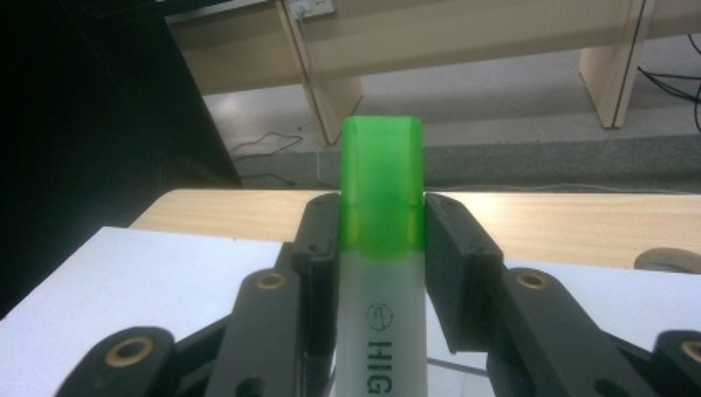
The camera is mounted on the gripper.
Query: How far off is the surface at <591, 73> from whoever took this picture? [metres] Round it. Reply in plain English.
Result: Measured from the camera, the surface at <591, 73> is 1.6 meters away.
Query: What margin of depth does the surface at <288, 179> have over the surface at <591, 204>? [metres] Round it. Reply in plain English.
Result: With the surface at <591, 204> set to zero depth, the surface at <288, 179> sits at 1.4 meters.
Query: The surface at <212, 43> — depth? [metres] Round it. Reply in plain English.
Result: The estimated depth of the surface at <212, 43> from the camera is 1.6 meters.
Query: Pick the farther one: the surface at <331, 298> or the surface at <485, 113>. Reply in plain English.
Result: Measured from the camera, the farther of the surface at <331, 298> and the surface at <485, 113> is the surface at <485, 113>.
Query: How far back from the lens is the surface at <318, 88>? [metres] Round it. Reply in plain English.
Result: From the lens, the surface at <318, 88> is about 1.6 meters away.
